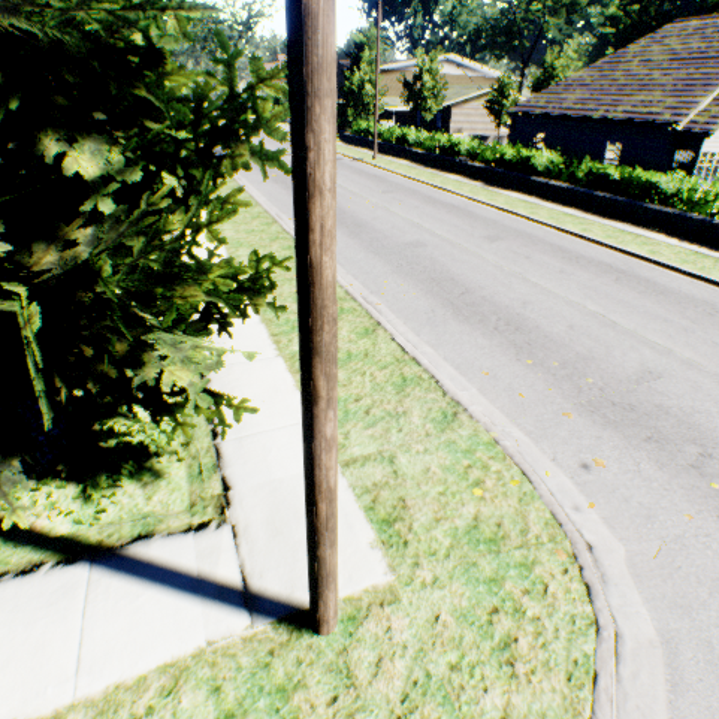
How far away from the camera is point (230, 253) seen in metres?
12.1

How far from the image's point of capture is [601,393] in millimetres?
6901

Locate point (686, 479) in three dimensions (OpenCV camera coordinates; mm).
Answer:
(3774, 1358, 5337)

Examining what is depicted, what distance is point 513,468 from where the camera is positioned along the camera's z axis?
212 inches

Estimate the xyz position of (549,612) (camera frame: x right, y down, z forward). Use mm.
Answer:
(1556, 2032, 3928)

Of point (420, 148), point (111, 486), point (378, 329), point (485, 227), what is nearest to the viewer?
point (111, 486)

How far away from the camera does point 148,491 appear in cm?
522

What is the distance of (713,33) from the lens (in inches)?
739

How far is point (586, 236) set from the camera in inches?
575

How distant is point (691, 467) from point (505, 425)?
85.8 inches

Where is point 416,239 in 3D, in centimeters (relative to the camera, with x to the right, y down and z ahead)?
(175, -363, 1405)

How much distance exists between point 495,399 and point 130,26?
578 centimetres

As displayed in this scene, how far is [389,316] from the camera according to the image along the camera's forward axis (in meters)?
9.23

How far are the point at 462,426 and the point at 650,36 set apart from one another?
2622 centimetres

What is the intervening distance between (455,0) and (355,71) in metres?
44.7

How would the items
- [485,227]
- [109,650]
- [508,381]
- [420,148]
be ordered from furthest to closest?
1. [420,148]
2. [485,227]
3. [508,381]
4. [109,650]

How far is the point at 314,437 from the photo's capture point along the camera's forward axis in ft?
9.46

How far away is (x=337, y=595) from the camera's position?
372 cm

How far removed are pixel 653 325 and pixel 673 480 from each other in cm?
482

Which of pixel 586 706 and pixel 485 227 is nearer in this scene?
pixel 586 706

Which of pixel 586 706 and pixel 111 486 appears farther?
pixel 111 486

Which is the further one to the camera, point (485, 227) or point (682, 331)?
point (485, 227)

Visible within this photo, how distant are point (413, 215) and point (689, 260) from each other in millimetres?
8796
